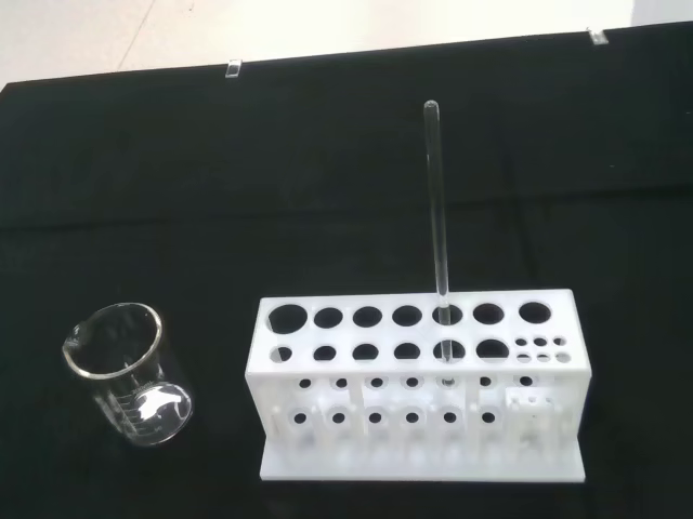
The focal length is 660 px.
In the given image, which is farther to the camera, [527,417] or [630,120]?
[630,120]

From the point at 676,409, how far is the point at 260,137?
1.786 ft

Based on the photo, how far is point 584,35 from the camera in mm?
913

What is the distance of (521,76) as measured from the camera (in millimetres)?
854

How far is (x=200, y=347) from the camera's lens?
586 mm

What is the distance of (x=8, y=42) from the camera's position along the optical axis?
2.712 m

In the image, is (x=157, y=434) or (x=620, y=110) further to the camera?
(x=620, y=110)

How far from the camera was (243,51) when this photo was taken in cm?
245.0

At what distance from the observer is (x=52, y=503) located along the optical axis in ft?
1.626

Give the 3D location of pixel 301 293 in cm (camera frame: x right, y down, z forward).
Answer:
(-4.5, 3.1, 61.9)

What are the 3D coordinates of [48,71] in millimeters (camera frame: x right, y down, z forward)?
(-1126, -707, 2496)

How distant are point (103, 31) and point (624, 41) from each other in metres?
2.355

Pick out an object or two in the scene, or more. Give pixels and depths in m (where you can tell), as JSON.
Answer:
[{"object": "beaker", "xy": [128, 374]}, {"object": "glass rod", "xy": [439, 216]}, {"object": "white test tube rack", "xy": [417, 390], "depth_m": 0.515}]

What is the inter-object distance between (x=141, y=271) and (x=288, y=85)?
36.6 centimetres

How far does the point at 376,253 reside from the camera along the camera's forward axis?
648 millimetres

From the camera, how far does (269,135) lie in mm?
819

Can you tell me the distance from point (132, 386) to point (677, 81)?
0.715m

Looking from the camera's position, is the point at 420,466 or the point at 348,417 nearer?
the point at 420,466
